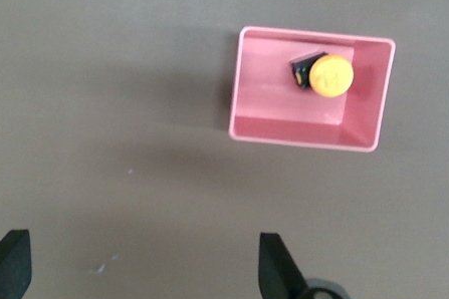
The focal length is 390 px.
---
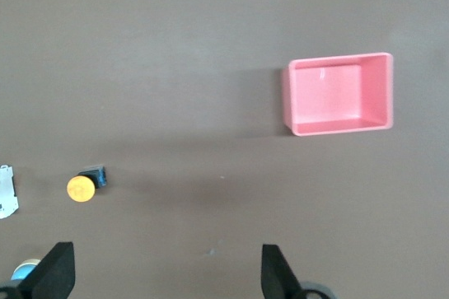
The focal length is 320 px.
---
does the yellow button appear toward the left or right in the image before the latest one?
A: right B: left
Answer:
A: right
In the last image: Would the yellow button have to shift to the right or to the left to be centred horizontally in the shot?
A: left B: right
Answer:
B: right
